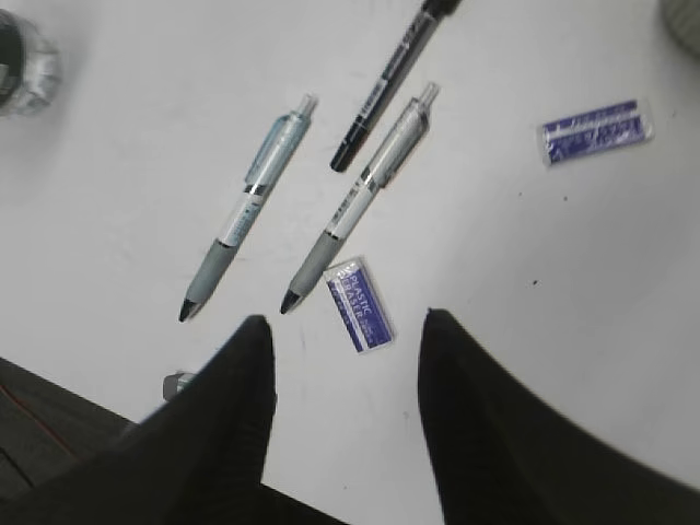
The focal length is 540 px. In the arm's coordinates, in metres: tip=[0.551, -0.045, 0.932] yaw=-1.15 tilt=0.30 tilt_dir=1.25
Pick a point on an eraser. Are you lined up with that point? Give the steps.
Eraser: pixel (348, 281)
Going straight down, the gripper lands at: (410, 223)
Error right in the image ~ -0.030 m
Error up in the image ~ -0.030 m
Image right, in the arm's axes = (cos(yaw), sin(yaw)) = (cos(-1.15), sin(-1.15)) = (0.408, -0.913)
Image up, in the arm's axes = (-sin(yaw), cos(yaw)) = (0.913, 0.408)
Move = error right * image right + error up * image up = -0.030 * (0.408, -0.913) + (-0.030) * (0.913, 0.408) = (-0.040, 0.015) m
New position = tip + move = (0.551, -0.045) + (-0.040, 0.015) = (0.511, -0.030) m
Distance to move = sqrt((-0.040)**2 + 0.015**2) = 0.043 m
Lined up (within 0.02 m)? 0.043 >= 0.02, so no
